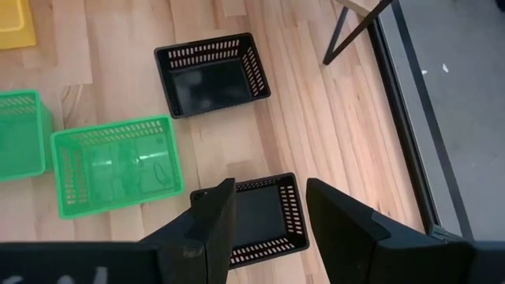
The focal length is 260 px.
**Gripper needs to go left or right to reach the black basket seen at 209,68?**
left

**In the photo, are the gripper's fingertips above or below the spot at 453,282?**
above

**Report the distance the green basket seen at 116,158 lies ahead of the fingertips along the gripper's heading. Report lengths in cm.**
about 25.7cm

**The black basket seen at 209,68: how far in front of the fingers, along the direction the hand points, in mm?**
about 366mm

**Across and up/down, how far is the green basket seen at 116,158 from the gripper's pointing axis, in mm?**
left: 214mm and down: 100mm

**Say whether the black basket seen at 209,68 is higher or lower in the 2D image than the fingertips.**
higher

